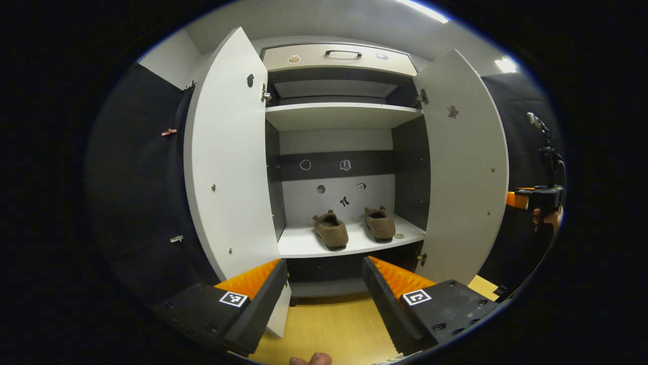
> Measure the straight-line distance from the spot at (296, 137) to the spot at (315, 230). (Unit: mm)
Around 434 mm.
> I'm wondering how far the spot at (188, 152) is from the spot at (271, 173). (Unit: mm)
Around 363 mm.
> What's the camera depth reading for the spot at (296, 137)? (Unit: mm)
Around 650 mm.
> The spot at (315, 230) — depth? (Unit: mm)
Around 591 mm.
